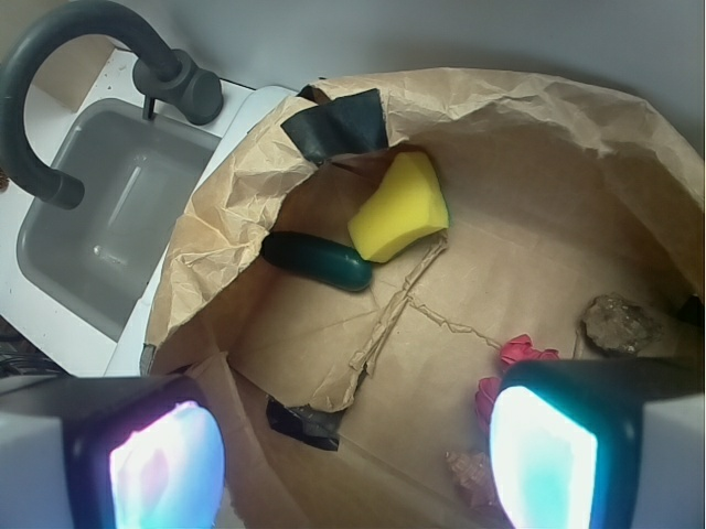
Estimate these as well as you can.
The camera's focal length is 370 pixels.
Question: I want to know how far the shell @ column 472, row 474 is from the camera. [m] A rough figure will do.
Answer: 0.18 metres

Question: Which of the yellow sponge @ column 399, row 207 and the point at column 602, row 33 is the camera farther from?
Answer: The yellow sponge @ column 399, row 207

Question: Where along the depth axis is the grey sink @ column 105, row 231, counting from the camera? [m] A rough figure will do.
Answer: 0.34 metres

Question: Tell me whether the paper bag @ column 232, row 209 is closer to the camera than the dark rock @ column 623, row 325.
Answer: Yes

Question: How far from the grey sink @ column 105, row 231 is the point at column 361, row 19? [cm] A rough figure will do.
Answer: 29 centimetres

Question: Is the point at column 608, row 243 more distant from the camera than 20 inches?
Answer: No

